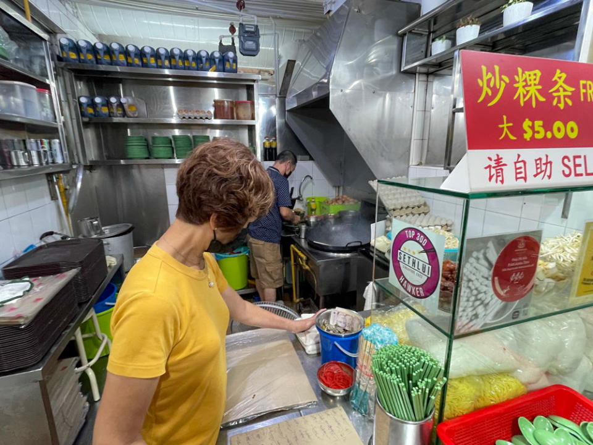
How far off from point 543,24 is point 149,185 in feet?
11.5

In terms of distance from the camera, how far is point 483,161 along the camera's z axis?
54 centimetres

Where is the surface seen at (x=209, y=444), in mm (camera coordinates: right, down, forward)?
(-240, 613, 788)

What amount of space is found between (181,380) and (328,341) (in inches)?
17.6

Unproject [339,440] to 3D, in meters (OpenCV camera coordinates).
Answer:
(0.11, 0.56, 0.73)

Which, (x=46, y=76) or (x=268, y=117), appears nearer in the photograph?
(x=46, y=76)

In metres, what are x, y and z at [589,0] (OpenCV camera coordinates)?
(1.25, -0.95, 1.21)

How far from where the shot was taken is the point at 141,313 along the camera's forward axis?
2.03 feet

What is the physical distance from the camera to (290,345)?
1.10 meters

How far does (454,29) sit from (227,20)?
2.24 m

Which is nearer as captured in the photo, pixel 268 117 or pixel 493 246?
pixel 493 246

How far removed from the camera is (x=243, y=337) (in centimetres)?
117

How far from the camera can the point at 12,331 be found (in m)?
0.92

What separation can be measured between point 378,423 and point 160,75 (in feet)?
11.0

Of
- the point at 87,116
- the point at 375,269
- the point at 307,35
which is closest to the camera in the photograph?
the point at 375,269

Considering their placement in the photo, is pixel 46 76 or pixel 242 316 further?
pixel 46 76

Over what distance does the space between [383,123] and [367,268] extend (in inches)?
46.6

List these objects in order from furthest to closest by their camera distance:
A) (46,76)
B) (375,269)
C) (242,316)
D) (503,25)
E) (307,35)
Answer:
1. (307,35)
2. (46,76)
3. (503,25)
4. (242,316)
5. (375,269)

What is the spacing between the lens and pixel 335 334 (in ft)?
2.97

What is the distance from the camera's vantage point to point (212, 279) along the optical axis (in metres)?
0.93

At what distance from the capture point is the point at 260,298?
3.25 metres

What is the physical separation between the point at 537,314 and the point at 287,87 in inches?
131

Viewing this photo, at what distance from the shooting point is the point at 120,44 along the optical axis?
2.69 meters
